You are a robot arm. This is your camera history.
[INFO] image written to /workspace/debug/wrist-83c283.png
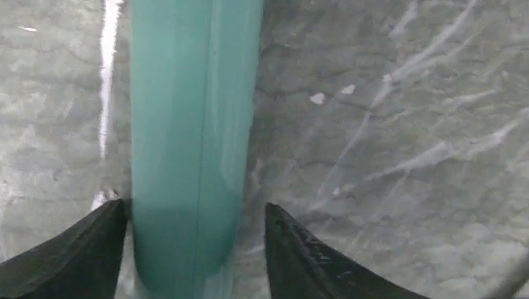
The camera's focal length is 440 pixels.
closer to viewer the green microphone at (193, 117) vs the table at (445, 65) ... the green microphone
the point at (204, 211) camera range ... 0.122 meters
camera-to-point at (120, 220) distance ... 0.139 meters
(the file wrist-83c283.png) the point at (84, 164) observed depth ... 0.142 meters
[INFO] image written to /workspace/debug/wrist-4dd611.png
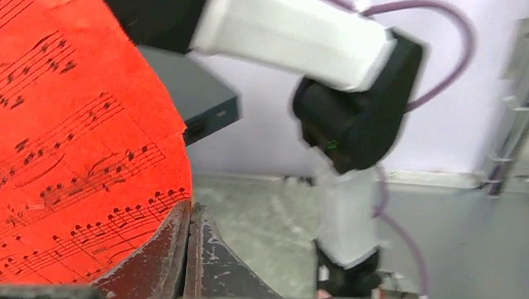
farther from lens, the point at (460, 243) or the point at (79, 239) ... the point at (460, 243)
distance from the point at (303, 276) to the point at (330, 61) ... 0.479 meters
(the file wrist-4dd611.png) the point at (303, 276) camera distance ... 0.738 meters
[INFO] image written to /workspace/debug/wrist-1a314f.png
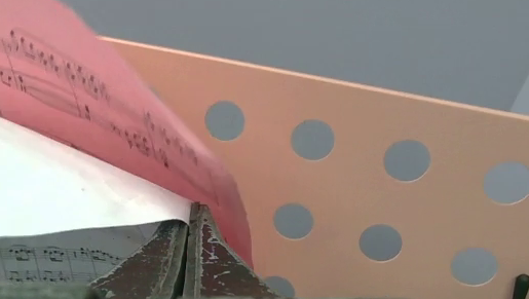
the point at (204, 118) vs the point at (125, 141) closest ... the point at (125, 141)
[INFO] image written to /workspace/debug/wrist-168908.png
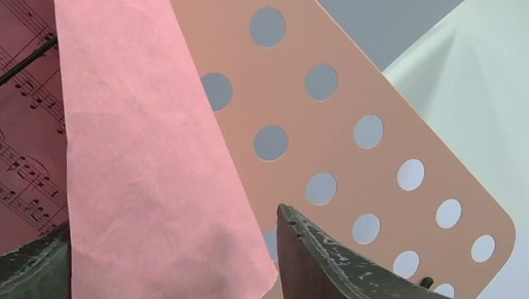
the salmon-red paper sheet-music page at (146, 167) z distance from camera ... 0.125 meters
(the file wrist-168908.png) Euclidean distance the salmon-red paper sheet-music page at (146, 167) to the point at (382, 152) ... 0.180 meters
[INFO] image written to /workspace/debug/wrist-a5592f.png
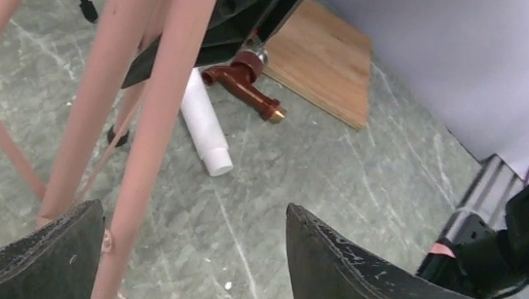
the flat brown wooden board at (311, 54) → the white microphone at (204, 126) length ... 0.264 meters
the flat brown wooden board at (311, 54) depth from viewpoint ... 0.650 meters
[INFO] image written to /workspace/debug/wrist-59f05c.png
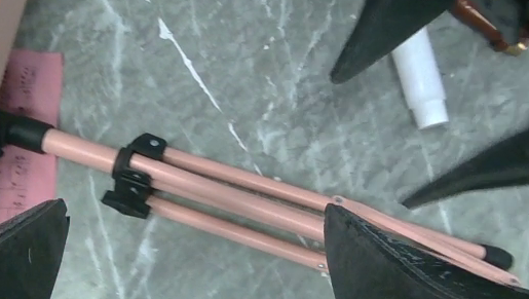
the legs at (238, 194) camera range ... 0.320 meters
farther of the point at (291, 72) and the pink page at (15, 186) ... the point at (291, 72)
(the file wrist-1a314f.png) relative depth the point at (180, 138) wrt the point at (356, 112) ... -0.066 meters
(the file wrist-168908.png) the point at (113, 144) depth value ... 0.116 meters
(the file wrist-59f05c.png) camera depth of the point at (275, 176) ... 0.378 meters
